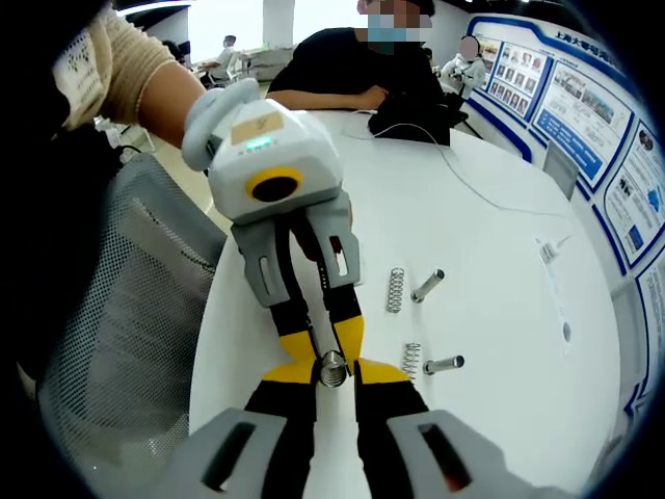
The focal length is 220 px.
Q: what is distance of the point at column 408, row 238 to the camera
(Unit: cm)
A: 29.2 cm
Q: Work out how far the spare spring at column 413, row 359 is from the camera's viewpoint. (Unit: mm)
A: 204 mm
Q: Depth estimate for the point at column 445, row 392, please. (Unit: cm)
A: 18.3 cm
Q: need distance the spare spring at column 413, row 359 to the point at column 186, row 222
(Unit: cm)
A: 30.0 cm
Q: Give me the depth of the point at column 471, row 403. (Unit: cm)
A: 17.4 cm
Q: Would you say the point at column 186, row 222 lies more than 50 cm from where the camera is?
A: no
